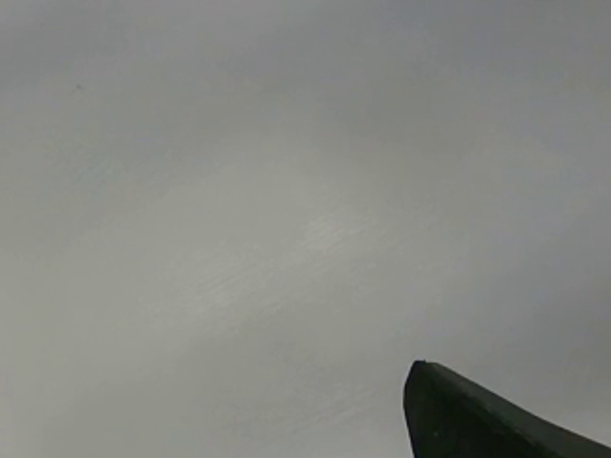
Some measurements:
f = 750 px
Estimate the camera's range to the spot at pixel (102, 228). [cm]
~41.4 centimeters
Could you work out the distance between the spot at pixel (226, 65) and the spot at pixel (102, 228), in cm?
~11.3 centimeters
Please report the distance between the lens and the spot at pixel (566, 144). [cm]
~34.5 centimeters
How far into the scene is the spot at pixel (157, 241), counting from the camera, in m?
~0.400 meters
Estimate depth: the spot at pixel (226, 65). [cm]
~41.3 centimeters
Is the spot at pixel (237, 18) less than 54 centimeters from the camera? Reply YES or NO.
YES
